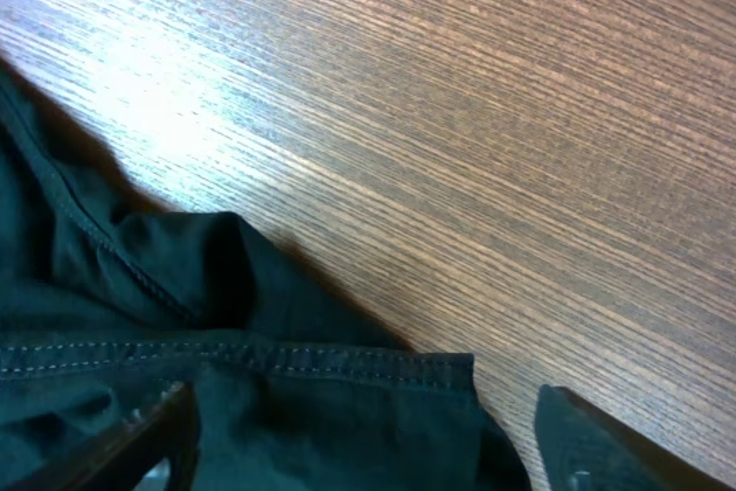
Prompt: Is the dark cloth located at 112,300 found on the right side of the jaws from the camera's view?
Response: no

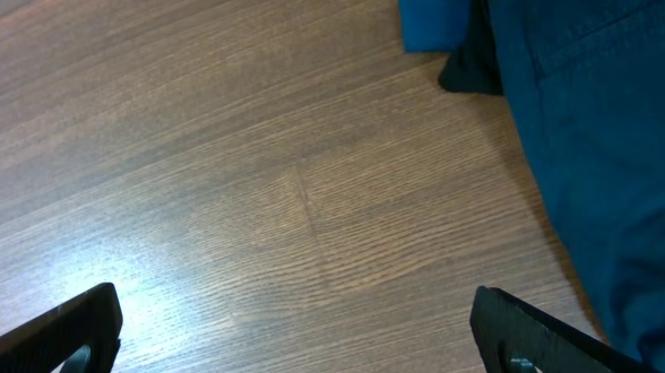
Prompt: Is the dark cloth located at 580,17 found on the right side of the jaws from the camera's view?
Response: yes

